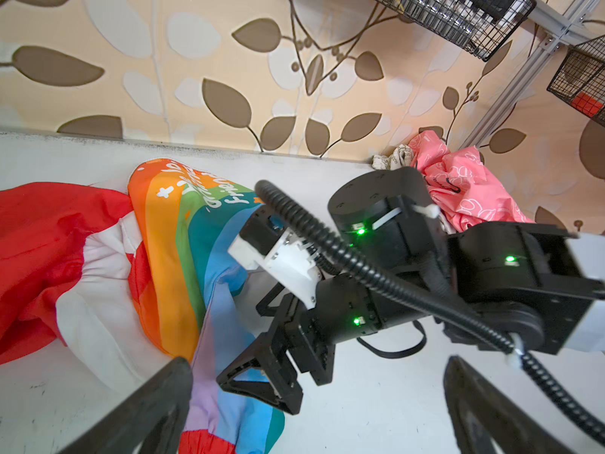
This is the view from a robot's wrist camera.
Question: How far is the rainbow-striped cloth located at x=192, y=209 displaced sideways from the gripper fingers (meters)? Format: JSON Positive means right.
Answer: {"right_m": -0.151}

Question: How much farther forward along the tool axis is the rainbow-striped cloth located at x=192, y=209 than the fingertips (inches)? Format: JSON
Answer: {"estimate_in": 8.8}

